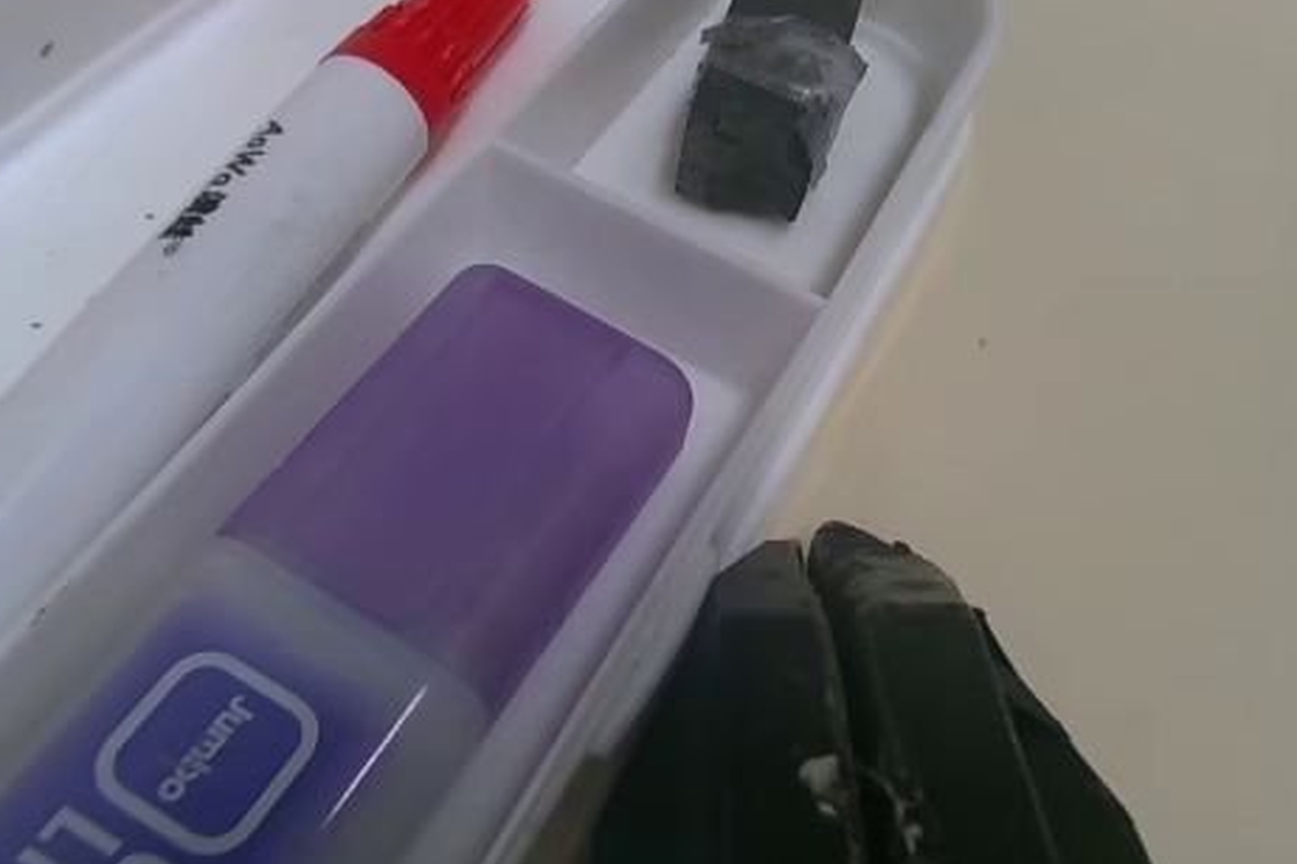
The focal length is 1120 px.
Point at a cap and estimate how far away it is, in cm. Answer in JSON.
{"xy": [468, 488], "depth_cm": 8.8}
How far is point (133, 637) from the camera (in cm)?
7.7
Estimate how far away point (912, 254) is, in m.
0.129
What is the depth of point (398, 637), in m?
0.080
